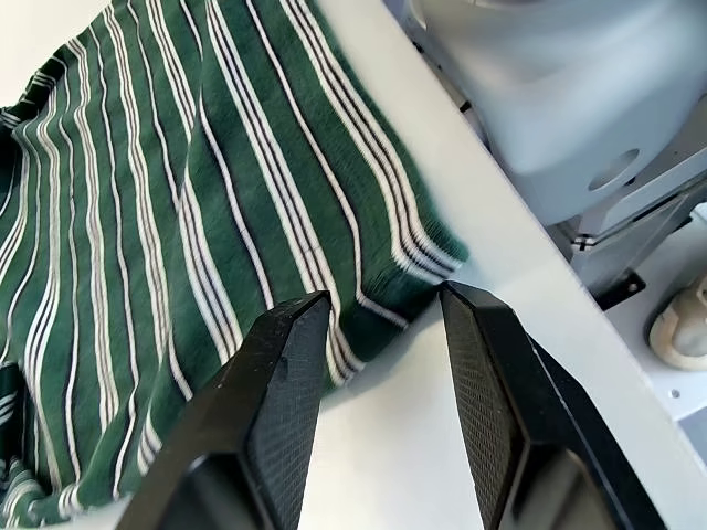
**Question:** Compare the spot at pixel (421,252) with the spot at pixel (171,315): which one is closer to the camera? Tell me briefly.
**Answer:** The spot at pixel (421,252).

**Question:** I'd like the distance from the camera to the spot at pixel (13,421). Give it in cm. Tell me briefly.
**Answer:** It's 18.5cm away.

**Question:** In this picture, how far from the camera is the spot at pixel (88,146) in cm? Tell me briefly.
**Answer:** Looks like 23.4cm.

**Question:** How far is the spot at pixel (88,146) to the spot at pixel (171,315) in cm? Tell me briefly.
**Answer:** It comes to 17.6cm.

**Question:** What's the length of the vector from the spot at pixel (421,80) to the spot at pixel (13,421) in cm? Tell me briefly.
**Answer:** 27.8cm

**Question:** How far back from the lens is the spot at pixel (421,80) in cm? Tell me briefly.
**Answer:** Estimated at 13.6cm.

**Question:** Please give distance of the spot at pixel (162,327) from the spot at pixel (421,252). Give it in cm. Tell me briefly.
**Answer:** approx 12.7cm

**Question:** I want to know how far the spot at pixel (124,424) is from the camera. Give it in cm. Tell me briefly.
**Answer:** It's 15.0cm away.

